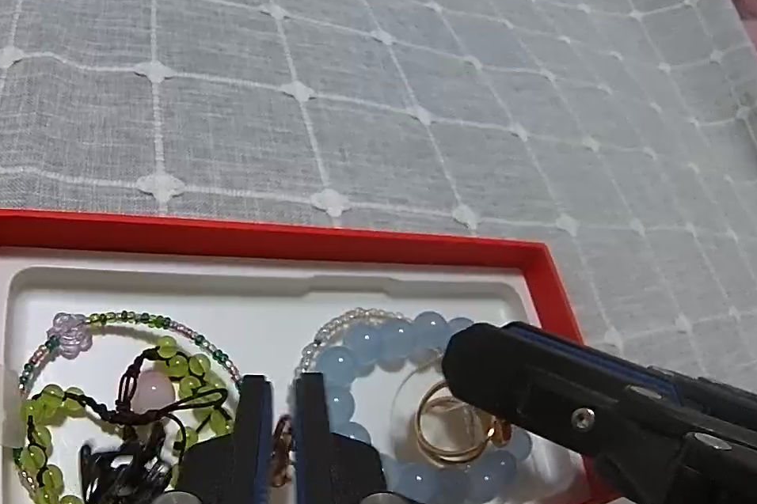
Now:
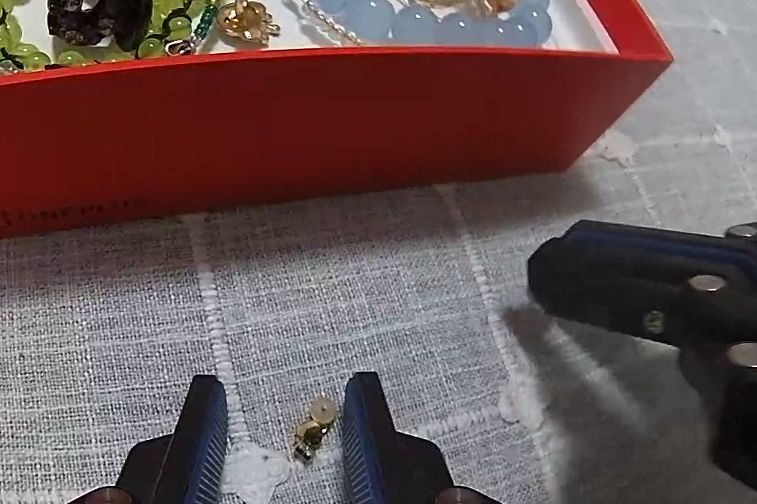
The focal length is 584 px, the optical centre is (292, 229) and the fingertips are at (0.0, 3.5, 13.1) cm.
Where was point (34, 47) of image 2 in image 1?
[77, 500]
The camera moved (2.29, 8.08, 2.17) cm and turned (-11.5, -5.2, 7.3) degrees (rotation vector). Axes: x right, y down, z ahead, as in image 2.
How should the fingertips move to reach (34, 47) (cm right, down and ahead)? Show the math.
Match in image 1: (77, 500)
Lens distortion: too large to triangulate
Depth by eye ≈ 11.1 cm
Right of the camera ≈ -5.5 cm
Down from the camera ≈ -3.9 cm
From the fingertips = (right, down, depth) - fingertips = (-5.5, -3.9, 11.1) - (0.0, 3.5, 13.1) = (-5.5, -7.4, -2.0) cm
Would closing now pinch that exact spot? no
